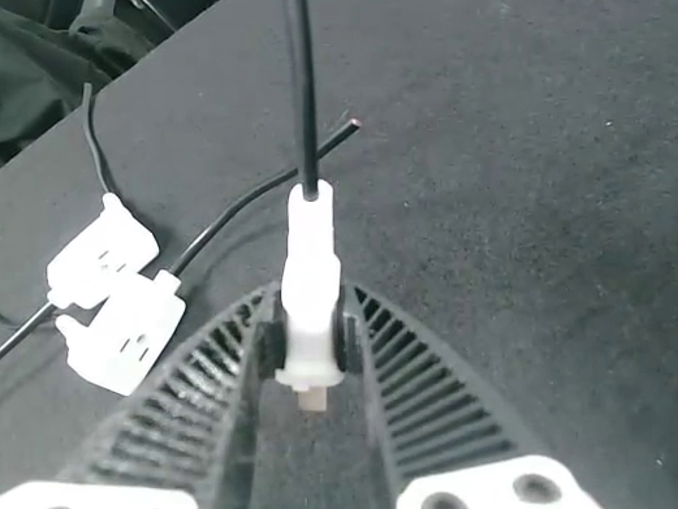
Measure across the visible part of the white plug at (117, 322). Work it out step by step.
Actual size ≈ 5.0 cm
Edge pixels: (82, 377), (146, 277)
Size in pixels = √((146 - 82)² + (377 - 277)²) = 119 px
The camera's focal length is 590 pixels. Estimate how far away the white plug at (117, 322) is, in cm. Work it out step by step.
Depth = focal length × actual size / size in pixels = 590 × 5.0 / 119 = 24.8 cm
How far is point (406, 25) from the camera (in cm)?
29.2
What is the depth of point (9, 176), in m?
0.412
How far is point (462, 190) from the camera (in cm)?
23.4
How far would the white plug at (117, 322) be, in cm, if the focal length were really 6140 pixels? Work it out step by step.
Depth = focal length × actual size / size in pixels = 6140 × 5.0 / 119 = 258.0 cm
